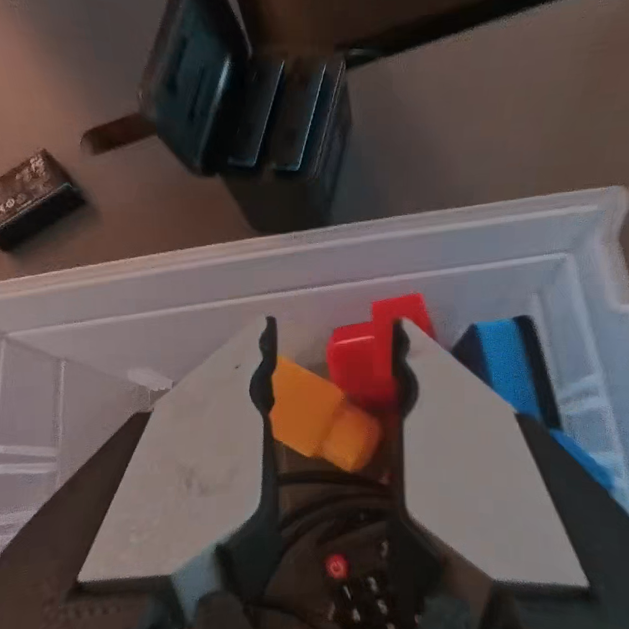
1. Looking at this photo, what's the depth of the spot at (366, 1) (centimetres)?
Its depth is about 30 centimetres.
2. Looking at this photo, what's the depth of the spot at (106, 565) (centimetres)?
Its depth is about 6 centimetres.
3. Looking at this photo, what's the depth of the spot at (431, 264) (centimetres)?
Its depth is about 15 centimetres.
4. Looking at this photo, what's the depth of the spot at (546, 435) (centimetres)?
Its depth is about 8 centimetres.
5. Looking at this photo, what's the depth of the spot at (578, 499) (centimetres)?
Its depth is about 7 centimetres.
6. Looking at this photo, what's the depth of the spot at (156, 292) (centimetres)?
Its depth is about 15 centimetres.
